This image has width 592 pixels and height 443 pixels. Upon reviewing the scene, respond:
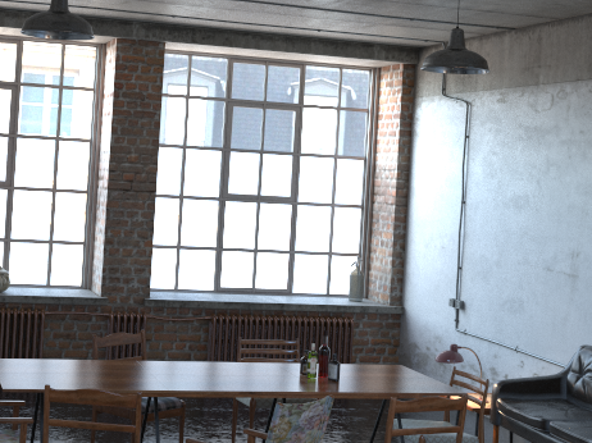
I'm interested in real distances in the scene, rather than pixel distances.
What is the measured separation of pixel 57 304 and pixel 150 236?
1.27 m

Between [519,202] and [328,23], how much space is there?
266 centimetres

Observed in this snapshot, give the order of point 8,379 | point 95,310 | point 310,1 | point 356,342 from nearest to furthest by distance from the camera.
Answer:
point 8,379
point 310,1
point 95,310
point 356,342

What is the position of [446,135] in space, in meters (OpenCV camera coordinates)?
(1.66, -0.97, 12.75)

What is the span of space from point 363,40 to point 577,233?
3.89 meters

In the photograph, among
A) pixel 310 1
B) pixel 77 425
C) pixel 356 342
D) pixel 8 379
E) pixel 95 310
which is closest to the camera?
pixel 77 425

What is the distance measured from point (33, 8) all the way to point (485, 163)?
498 centimetres

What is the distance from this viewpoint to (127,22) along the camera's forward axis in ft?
40.4

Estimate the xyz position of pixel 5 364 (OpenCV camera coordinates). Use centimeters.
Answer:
(-197, 97, 768)

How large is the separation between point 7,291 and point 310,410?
652cm

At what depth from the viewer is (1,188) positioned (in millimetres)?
12802

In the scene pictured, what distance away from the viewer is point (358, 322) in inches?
532

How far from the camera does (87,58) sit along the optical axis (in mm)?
13046

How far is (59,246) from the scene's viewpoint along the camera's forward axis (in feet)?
42.9

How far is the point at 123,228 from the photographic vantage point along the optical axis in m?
12.5

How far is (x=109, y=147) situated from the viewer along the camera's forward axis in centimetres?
1245

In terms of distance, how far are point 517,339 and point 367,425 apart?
1684mm

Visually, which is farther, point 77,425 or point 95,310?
point 95,310

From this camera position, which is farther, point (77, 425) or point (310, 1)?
point (310, 1)

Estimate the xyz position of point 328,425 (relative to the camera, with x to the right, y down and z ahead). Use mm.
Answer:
(292, 1884, 10738)

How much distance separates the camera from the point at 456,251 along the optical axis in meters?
12.4

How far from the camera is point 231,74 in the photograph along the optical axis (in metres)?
13.6
